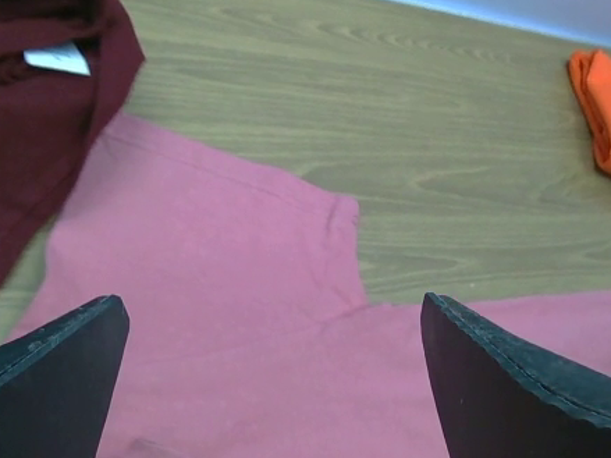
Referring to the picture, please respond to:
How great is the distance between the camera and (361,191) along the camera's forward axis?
0.426 metres

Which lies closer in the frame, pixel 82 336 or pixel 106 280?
pixel 82 336

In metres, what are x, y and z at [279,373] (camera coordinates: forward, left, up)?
(0.325, 0.016, -0.087)

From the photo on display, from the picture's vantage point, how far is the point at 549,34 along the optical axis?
0.673 meters

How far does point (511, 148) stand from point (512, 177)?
37 millimetres

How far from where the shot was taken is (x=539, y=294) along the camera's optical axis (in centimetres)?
44.4

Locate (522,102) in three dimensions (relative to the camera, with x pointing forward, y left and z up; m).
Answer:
(0.577, -0.227, 0.133)

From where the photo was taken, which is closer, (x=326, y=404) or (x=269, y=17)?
(x=326, y=404)

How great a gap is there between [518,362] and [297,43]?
43.4 centimetres

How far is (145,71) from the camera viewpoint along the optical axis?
402 millimetres

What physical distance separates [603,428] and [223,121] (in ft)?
1.217

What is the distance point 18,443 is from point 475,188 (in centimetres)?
44.1

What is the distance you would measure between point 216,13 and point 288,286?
252mm

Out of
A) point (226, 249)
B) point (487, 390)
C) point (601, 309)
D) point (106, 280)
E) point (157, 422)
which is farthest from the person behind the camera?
point (601, 309)

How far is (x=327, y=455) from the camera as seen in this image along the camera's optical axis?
31.1 cm

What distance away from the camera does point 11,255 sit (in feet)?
0.959

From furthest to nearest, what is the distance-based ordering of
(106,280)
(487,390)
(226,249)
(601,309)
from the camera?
(601,309) > (226,249) > (106,280) > (487,390)

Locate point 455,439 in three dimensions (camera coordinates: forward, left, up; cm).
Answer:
(12.3, -3.4, -4.8)

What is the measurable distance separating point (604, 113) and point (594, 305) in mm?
224

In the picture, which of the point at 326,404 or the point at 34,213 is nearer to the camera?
the point at 34,213

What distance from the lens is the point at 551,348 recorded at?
420 millimetres

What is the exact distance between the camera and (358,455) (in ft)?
1.041

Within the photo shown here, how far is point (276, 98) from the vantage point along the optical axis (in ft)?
1.446
